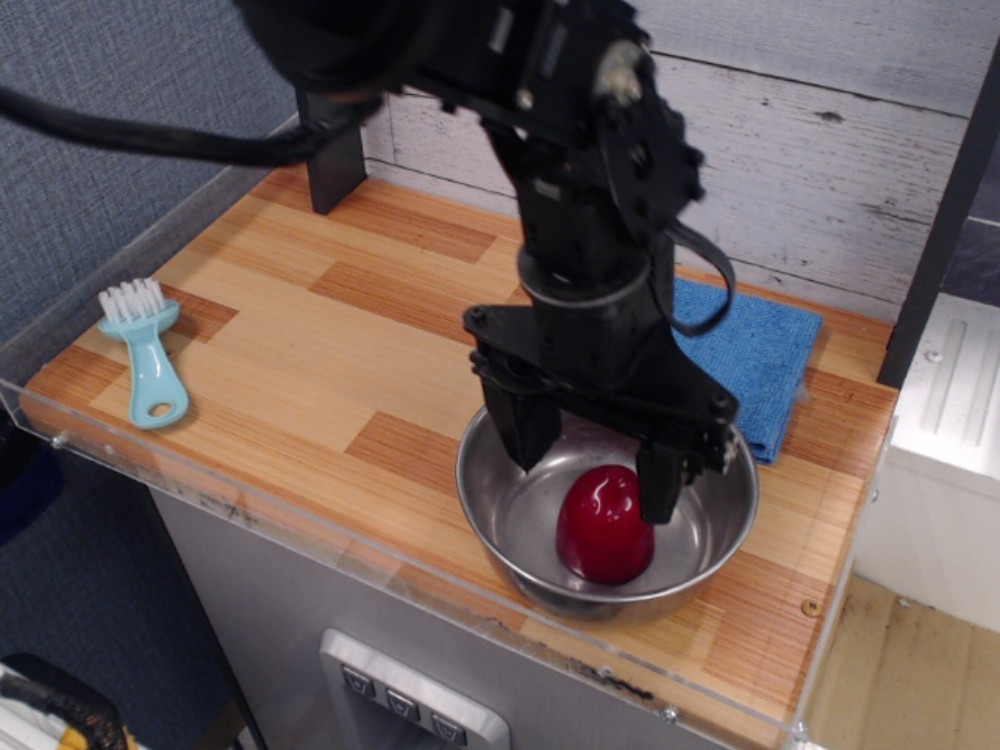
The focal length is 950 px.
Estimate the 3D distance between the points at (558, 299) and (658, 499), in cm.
9.3
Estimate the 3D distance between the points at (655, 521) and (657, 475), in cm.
3.1
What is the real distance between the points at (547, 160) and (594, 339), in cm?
5.9
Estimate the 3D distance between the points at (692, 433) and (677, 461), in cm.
1.1
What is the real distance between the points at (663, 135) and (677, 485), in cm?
12.2
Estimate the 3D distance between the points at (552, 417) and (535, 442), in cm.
1.3
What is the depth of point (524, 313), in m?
0.338
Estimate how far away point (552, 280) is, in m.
0.280
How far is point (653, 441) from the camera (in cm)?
31.4
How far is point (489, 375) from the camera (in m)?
0.340
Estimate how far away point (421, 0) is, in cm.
16.2
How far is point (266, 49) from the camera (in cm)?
17.5
